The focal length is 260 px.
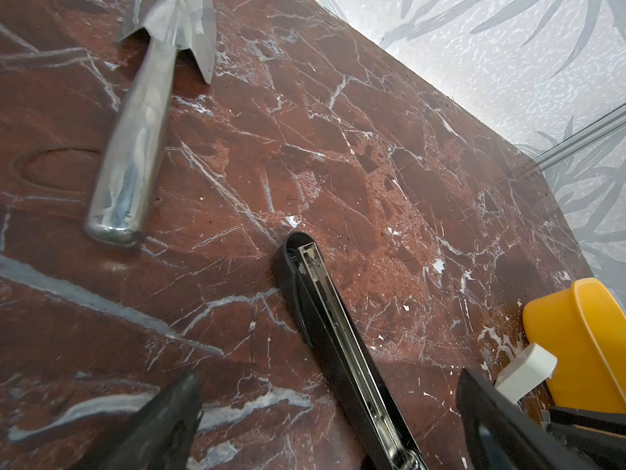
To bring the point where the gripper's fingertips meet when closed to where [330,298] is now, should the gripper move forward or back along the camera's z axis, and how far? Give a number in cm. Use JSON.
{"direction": "forward", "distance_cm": 6.9}

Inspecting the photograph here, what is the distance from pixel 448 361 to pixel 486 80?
57.1cm

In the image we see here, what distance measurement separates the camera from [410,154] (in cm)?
34.9

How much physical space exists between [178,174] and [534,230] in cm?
58.5

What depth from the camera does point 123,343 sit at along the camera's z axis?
132 mm

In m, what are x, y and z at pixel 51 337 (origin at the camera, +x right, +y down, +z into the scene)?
(-0.113, 0.042, 0.122)

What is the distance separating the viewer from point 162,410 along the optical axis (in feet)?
0.254

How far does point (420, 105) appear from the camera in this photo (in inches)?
16.90

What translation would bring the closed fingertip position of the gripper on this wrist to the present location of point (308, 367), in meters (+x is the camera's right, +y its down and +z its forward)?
(-0.007, 0.029, 0.075)

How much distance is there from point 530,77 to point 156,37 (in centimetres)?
69.7

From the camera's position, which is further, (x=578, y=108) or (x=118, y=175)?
(x=578, y=108)

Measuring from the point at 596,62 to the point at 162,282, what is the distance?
83.9cm

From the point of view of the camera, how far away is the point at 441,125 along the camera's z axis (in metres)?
0.441

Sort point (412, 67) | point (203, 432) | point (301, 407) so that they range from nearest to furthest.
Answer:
point (203, 432) → point (301, 407) → point (412, 67)

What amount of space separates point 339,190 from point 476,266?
20.6 centimetres

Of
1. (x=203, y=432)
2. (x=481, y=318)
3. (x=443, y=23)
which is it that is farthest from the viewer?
(x=443, y=23)

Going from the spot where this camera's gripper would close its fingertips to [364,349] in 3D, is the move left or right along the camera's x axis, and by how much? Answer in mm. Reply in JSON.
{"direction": "right", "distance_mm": 28}

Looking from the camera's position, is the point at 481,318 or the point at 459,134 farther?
the point at 459,134

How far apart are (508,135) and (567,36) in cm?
22.4

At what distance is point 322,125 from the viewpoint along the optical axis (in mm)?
276

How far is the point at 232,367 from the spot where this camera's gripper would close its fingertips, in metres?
0.076

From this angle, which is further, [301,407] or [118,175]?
[301,407]

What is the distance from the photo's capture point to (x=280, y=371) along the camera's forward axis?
16.0cm

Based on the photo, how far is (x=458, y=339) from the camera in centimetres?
24.8

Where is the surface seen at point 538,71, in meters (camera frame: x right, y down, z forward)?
(0.474, -0.322, 0.523)

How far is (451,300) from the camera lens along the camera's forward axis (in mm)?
266

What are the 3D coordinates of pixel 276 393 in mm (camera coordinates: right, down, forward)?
(-21, 85, 155)
